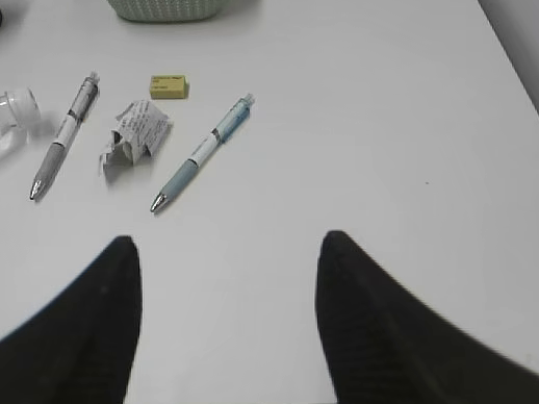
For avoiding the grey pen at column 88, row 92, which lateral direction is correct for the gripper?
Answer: right
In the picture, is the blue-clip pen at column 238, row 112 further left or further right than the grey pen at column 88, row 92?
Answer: right
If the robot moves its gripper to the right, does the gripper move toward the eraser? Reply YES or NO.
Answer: NO
